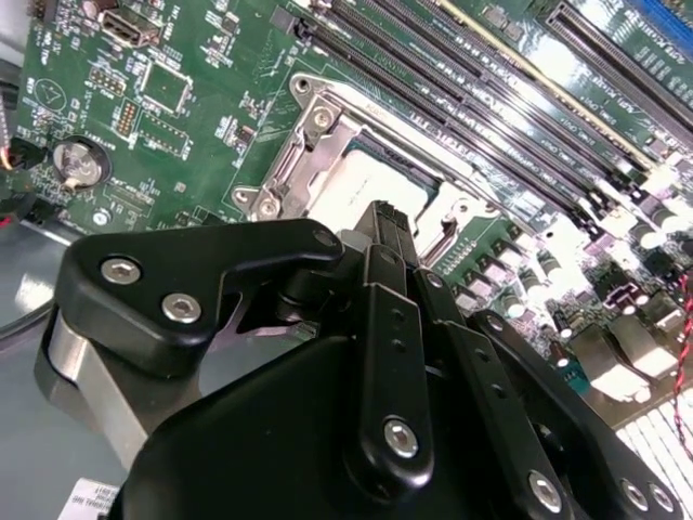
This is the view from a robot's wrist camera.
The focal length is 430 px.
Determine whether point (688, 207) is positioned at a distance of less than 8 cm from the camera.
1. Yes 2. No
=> 2
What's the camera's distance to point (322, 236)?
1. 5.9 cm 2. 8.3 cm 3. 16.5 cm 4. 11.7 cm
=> 4
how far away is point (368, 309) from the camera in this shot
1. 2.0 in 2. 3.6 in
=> 2
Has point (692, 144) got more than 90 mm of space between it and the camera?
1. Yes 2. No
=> 1
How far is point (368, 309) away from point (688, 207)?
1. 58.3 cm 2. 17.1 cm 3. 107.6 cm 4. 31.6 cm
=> 2
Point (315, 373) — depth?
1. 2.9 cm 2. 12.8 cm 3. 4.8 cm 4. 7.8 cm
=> 4
